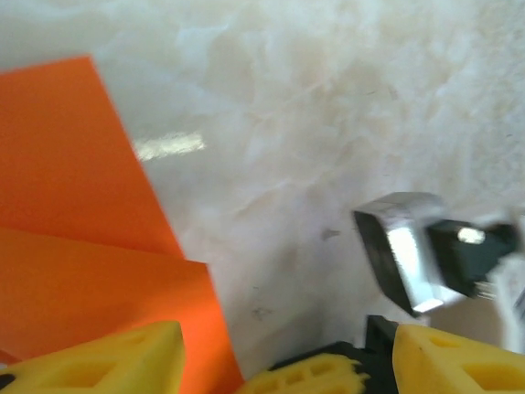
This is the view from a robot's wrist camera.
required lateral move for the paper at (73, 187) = left
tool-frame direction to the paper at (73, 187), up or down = up
